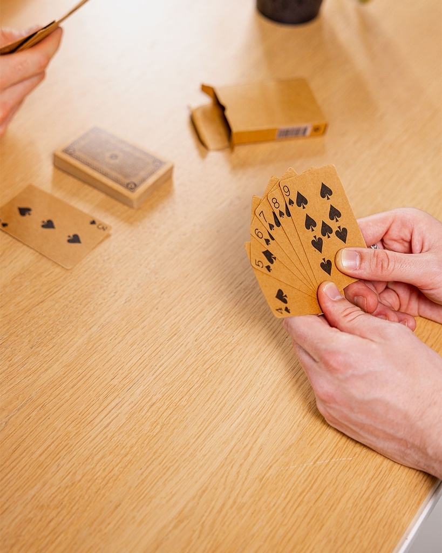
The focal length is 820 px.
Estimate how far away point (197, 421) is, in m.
0.559
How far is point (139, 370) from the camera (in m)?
0.579
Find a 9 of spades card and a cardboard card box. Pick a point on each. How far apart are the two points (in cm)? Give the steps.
9 of spades card: pixel (323, 220), depth ≈ 57.5 cm
Cardboard card box: pixel (257, 114), depth ≈ 75.3 cm
Offset across the image ≈ 11.6 cm
Depth offset = 75.3 - 57.5 = 17.8 cm
Total distance = √(offset across the image² + depth offset²) = √(11.6² + 17.8²) = 21.2 cm
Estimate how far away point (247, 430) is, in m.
0.557
